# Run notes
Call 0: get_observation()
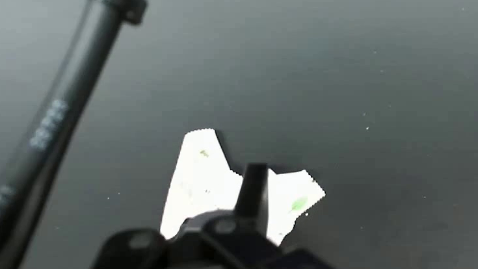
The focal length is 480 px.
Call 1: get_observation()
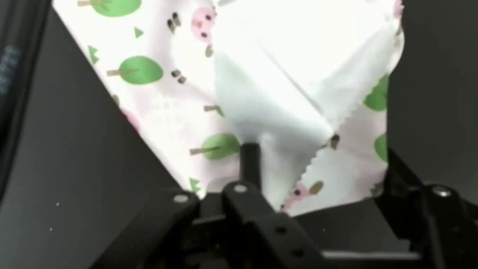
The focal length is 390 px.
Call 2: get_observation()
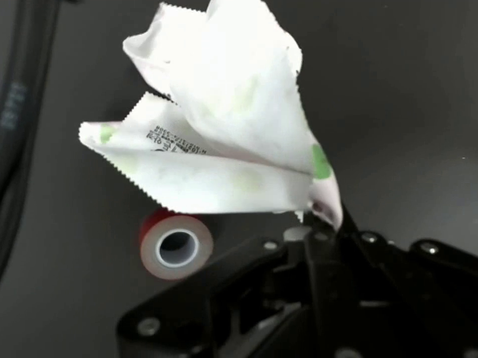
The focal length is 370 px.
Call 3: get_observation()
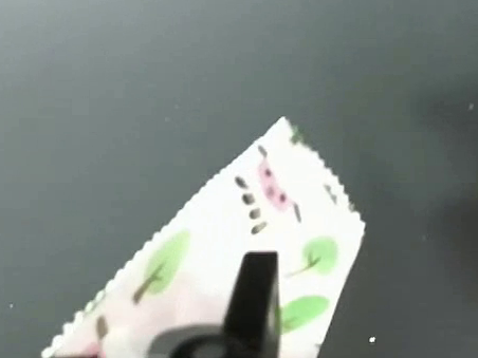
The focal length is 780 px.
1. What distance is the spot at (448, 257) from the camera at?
294 millimetres
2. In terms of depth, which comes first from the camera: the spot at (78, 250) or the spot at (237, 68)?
The spot at (237, 68)
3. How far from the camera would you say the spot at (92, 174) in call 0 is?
471 millimetres
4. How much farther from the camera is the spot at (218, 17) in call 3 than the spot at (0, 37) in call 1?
133 millimetres
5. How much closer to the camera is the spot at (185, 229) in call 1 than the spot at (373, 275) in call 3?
200 millimetres
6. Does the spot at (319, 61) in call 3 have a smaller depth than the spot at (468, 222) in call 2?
Yes
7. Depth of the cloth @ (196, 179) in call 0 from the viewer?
452 millimetres
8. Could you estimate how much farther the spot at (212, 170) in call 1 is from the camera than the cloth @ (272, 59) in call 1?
43 millimetres
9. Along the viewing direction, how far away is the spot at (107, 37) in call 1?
160 millimetres
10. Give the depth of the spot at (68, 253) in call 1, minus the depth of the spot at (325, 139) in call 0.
-248 millimetres
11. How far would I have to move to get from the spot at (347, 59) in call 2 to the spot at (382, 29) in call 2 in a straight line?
41 millimetres
